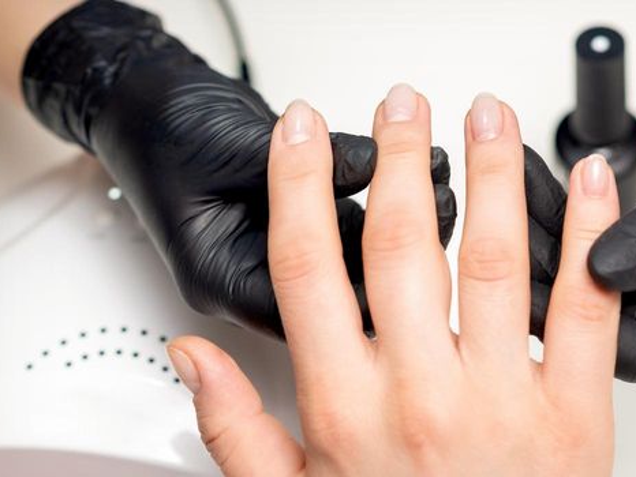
Prompt: If I'm looking through this camera, how far away is the nail polish bottle, in cm?
Response: 52.2 cm

